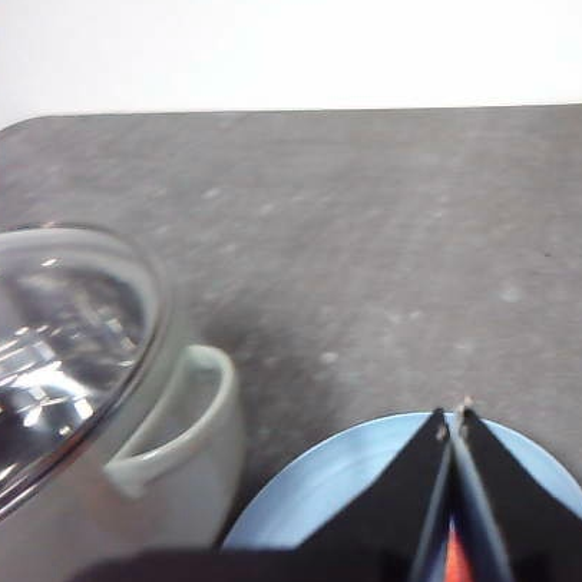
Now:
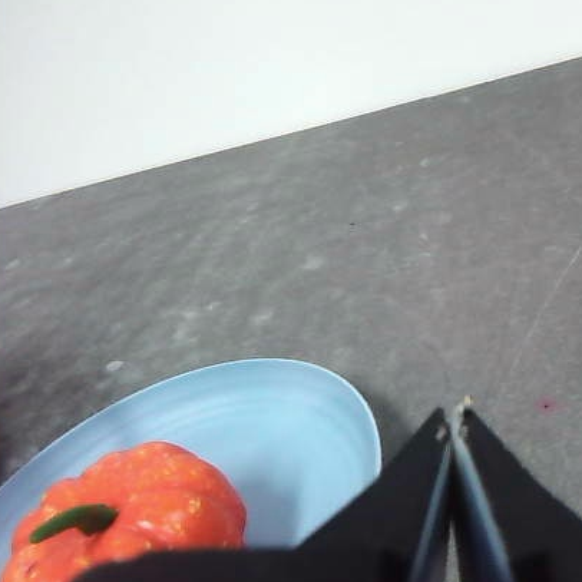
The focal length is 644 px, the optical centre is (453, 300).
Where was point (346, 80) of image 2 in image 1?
[545, 68]
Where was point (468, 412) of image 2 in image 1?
on the gripper
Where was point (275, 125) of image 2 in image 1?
[463, 95]
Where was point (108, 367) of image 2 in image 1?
[324, 357]
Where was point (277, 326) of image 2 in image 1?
[480, 361]
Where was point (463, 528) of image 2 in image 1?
on the gripper
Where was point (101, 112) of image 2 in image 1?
[301, 47]
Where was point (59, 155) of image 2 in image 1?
[252, 78]
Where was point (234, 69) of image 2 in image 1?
[439, 35]
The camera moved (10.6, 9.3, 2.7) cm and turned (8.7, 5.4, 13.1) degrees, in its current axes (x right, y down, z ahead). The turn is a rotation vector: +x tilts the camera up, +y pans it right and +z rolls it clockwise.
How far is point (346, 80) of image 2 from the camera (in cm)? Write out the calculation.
Same point in image 1: (545, 68)
Lens distortion: small
Corrected for the turn = (545, 68) rotated by (-8.7, -5.4, -13.1) degrees = (440, 167)
Shift in x = 440 - 346 = 94 px
Pixels from centre = 440 - 453 = -13 px
Depth = (focal length * move right - pixels from centre * move ahead) / shift = (644 * 10.6 - (-13) * 2.7) / 94 = (6826.4 - (-35.1)) / 94 = 6861.5 / 94 = 73.0 cm
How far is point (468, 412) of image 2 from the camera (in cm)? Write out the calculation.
Same point in image 1: it moves with the camera, so can't triangulate
Estimated depth ≈ 12.7 cm
